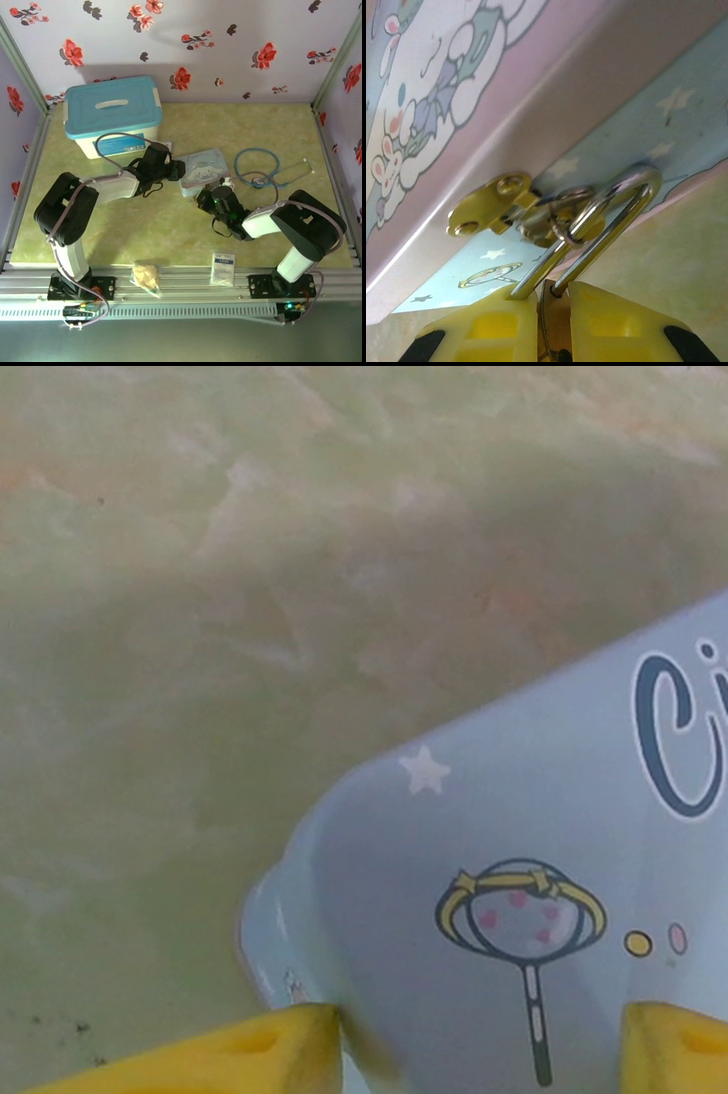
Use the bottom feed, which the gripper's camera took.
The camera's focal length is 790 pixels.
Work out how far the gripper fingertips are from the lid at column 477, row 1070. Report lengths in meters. It's 0.009 meters.
